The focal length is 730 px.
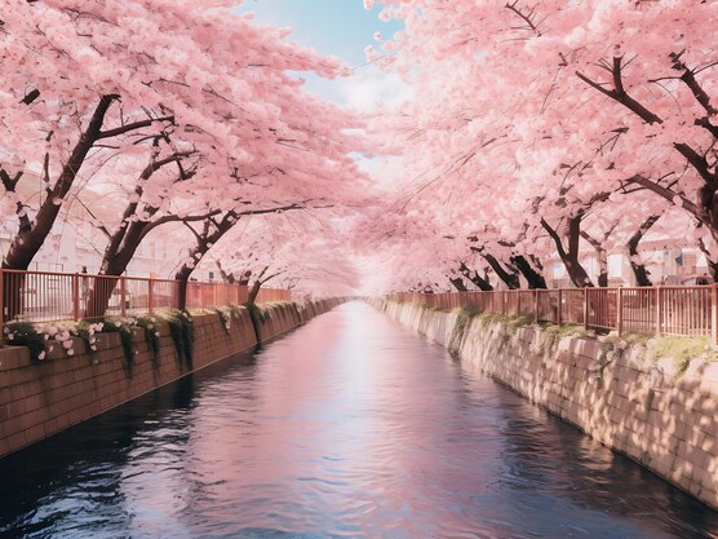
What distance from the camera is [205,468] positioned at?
10580mm

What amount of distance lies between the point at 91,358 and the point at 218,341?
1413 cm

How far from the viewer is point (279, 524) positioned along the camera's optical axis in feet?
26.0

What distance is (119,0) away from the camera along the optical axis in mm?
11811

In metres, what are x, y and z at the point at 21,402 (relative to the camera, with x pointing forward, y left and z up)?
(11.43, 5.31, -2.09)

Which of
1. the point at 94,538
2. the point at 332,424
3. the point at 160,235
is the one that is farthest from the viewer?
the point at 160,235

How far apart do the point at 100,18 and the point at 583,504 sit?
10309 millimetres

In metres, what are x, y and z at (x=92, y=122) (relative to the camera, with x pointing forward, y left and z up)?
(14.10, 5.16, 2.85)

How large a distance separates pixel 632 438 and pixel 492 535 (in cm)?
455

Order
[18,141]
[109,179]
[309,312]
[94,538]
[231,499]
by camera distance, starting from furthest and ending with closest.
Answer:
[309,312] > [109,179] > [18,141] > [231,499] > [94,538]

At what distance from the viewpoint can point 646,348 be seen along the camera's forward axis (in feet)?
37.8

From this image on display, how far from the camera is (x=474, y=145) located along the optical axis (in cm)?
1392

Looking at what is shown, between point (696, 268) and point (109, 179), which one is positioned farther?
point (696, 268)

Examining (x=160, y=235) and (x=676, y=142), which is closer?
(x=676, y=142)

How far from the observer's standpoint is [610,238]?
26.9 meters

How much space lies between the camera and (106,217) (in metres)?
30.1

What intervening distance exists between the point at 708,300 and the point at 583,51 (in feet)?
13.1

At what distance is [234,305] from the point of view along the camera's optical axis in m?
35.8

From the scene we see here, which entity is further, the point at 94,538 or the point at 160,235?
the point at 160,235

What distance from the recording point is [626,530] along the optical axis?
7.94m

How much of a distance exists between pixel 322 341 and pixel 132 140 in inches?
888

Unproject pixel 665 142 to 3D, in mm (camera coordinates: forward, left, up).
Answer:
(11731, -4855, 2004)

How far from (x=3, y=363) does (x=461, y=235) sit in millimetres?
18202
